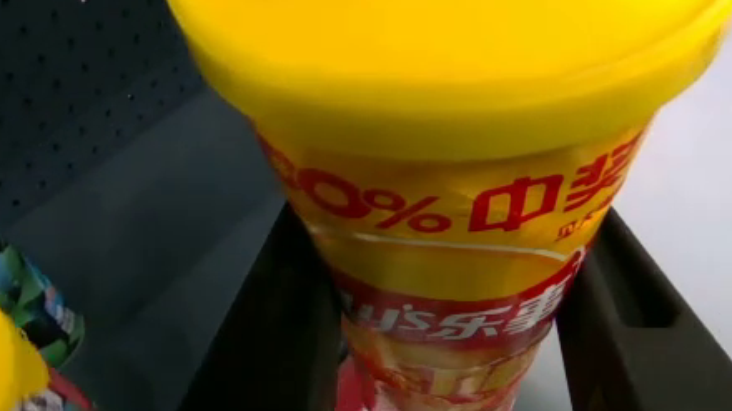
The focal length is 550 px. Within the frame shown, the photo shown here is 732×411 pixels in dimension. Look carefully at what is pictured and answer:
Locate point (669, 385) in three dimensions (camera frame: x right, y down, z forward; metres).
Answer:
(0.038, 0.023, 0.067)

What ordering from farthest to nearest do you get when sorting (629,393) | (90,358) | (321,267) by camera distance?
(90,358) → (321,267) → (629,393)

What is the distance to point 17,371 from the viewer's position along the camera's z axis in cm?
17.3

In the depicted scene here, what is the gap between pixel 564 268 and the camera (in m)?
0.077

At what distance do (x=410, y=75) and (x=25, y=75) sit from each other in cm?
46.0

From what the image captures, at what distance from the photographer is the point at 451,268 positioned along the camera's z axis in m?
0.067

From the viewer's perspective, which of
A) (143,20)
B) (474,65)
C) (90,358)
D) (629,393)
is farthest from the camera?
(143,20)

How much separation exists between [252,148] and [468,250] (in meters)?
0.458

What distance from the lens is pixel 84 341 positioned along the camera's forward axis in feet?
1.296

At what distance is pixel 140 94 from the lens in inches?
19.86

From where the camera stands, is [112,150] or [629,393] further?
[112,150]

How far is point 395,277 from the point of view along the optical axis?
0.236ft

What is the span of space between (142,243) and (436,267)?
0.422 meters

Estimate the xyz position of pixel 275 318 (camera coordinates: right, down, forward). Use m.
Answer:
(-0.013, 0.017, 0.081)

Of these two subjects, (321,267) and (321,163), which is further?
(321,267)

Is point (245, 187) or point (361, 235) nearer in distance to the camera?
point (361, 235)

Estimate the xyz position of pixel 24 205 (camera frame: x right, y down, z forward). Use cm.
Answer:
(-28.0, 0.0, 46.5)

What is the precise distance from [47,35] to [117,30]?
0.181 ft

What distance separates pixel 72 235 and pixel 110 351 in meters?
0.117

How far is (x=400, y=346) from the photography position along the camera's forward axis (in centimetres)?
9.2

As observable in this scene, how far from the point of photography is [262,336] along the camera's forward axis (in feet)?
0.258

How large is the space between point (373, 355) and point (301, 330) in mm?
26

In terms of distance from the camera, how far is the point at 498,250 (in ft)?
0.210
